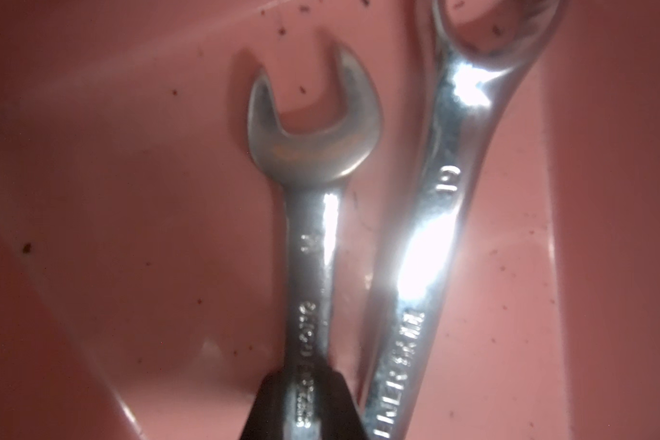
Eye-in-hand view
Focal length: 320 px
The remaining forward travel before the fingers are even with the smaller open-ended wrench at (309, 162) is 10 mm.
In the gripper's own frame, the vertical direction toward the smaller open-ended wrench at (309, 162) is up.
